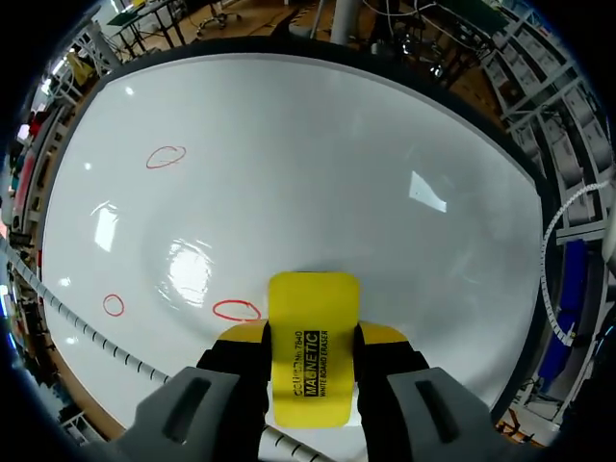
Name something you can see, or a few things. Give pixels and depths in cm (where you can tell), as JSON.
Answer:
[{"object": "eraser", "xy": [311, 342], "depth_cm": 9.0}, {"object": "red ring", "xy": [237, 311]}]

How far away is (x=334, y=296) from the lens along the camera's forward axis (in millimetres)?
96

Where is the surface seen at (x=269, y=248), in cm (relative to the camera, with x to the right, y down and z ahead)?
(-3.0, 0.9, 13.8)

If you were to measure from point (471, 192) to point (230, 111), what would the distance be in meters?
0.24

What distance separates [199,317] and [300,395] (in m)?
0.10

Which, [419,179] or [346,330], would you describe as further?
[419,179]

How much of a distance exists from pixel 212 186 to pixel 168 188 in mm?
45

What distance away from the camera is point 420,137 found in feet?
0.52

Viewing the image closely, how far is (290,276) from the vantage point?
0.319 ft

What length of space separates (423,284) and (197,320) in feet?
0.59

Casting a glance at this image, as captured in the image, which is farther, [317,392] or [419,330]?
[419,330]

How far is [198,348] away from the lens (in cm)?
12.5

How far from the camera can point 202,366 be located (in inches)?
2.18

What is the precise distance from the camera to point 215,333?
129 mm

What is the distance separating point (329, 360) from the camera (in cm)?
8.8

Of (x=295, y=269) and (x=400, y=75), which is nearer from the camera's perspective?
(x=295, y=269)

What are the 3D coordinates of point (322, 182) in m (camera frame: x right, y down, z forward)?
(0.007, -0.039, 0.146)

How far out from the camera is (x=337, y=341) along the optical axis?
0.09 meters
